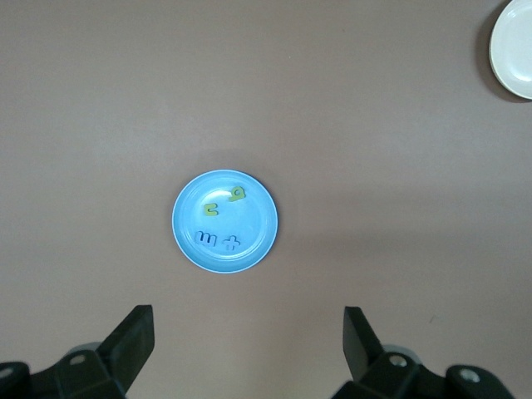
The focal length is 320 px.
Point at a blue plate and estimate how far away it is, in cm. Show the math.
Position in the image: (224, 216)
Endpoints: (172, 221), (277, 221)
Apparent span = 277 − 172 = 105 px
Physical span ≈ 19.8 cm
Distance from the camera = focal length × physical span / apparent span = 320 × 19.8 / 105 = 60.3 cm
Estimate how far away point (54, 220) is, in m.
0.63
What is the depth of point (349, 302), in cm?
65.7
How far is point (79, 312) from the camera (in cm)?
64.8
